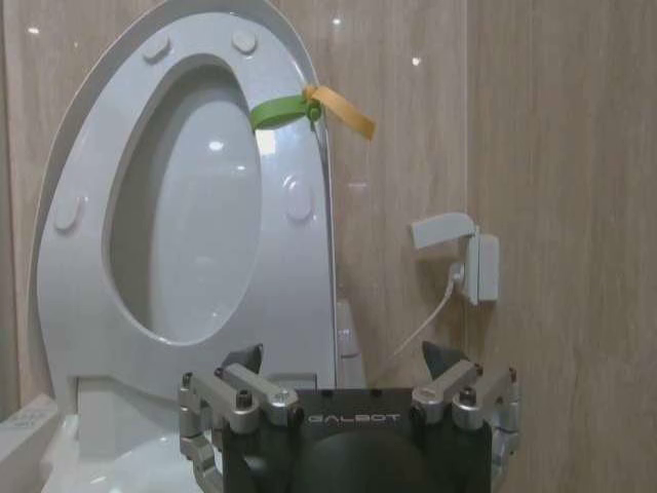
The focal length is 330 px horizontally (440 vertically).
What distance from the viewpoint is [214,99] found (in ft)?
1.66

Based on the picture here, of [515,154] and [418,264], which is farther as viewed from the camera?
[418,264]

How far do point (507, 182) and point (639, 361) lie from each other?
0.30 metres

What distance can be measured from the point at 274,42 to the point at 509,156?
0.42m

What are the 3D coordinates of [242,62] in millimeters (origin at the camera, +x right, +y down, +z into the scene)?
(-125, -200, 467)

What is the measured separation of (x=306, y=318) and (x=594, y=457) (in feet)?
1.22

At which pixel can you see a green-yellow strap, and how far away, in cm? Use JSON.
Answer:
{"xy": [308, 106], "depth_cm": 43.1}

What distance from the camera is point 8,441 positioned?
1.405 feet

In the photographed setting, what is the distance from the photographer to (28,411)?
47.3cm

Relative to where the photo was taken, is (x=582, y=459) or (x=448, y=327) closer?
(x=582, y=459)

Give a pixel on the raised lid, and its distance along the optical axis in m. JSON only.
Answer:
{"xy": [195, 236], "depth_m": 0.483}

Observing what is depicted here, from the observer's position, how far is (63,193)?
0.43m

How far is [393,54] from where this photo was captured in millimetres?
764

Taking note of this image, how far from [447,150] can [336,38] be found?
32.0 cm

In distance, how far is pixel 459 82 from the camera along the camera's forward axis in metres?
0.76

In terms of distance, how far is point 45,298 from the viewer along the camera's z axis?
0.42m

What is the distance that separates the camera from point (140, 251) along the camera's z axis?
18.33 inches

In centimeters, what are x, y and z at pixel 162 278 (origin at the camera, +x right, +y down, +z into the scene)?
(-24.2, 3.0, 47.4)

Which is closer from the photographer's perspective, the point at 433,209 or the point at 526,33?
the point at 526,33
